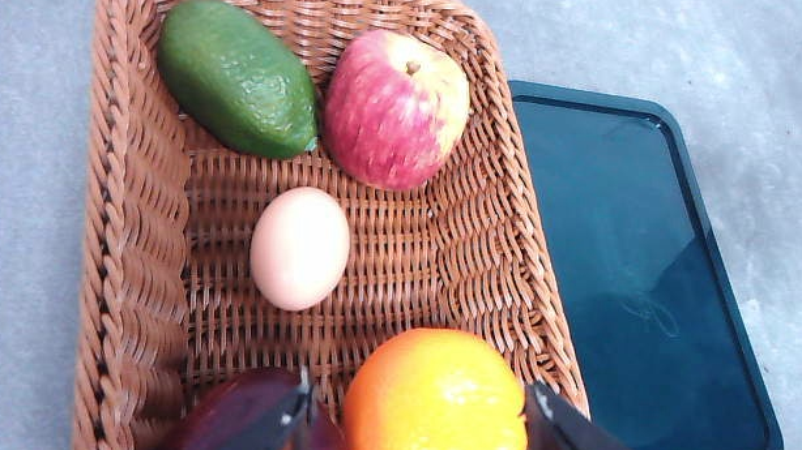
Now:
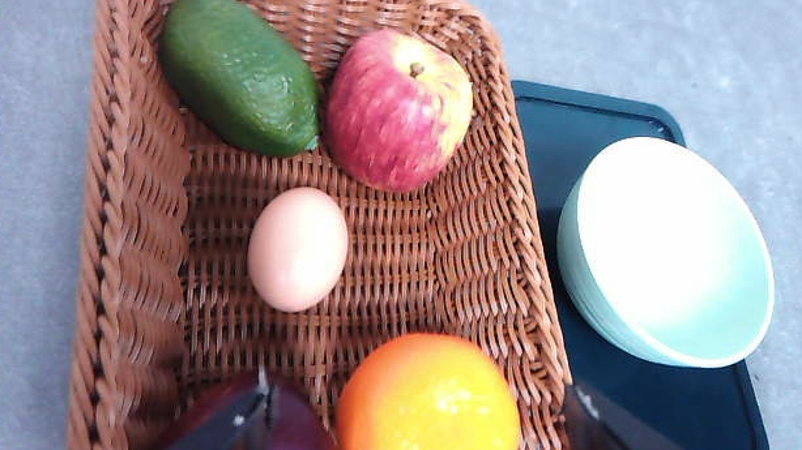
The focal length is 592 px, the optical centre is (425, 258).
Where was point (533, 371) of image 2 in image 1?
[540, 363]
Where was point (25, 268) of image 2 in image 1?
[28, 274]
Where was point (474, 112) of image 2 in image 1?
[472, 110]
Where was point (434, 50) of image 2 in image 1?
[429, 48]
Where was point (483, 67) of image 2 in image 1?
[479, 65]
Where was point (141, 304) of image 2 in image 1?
[144, 305]
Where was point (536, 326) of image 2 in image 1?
[541, 318]
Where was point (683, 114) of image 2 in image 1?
[680, 110]
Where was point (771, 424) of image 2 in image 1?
[783, 416]
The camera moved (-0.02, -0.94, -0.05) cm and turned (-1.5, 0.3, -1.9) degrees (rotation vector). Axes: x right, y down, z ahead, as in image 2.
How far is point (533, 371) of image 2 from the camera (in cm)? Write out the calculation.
Match in image 1: (540, 363)
Lens distortion: small
Without the rotation = (540, 363) rotated by (1.5, -0.3, 1.9) degrees = (533, 351)
Shift in y = 351 - 371 = -20 px
Pixels from centre = 351 - 258 = 93 px
Depth = (focal length * move down - pixels from centre * move ahead) / shift = (592 * (-0.94) - 93 * (-0.05)) / (-20) = (-556.48 - (-4.65)) / (-20) = -551.83 / (-20) = 27.6 cm
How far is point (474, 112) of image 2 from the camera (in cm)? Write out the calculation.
Match in image 1: (472, 110)
Lens distortion: small
Without the rotation = (472, 110) rotated by (1.5, -0.3, 1.9) degrees = (474, 95)
Shift in y = 95 - 112 = -17 px
Pixels from centre = 95 - 258 = -163 px
Depth = (focal length * move down - pixels from centre * move ahead) / shift = (592 * (-0.94) - (-163) * (-0.05)) / (-17) = (-556.48 - 8.15) / (-17) = -564.63 / (-17) = 33.2 cm
